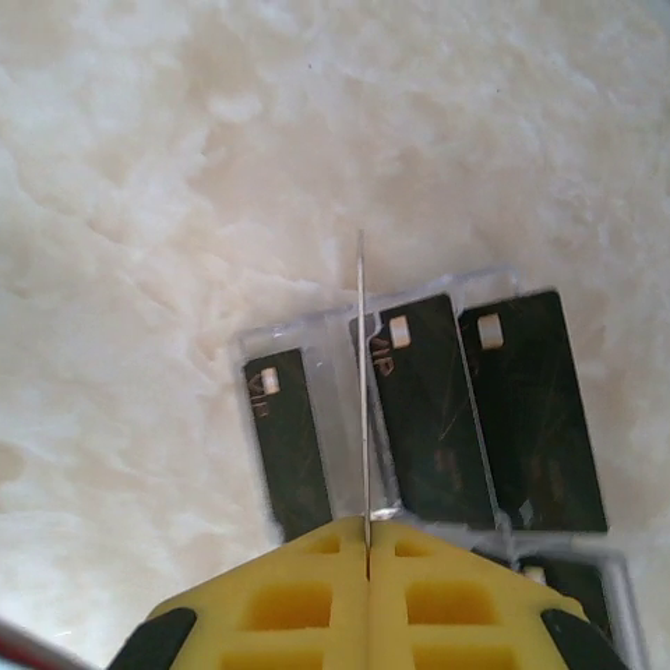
narrower than 1.9 centimetres, the black card seen at (517,348)? Return a boolean.
false
How long is the black card seen at (517,348) in actual size?
8.4 centimetres
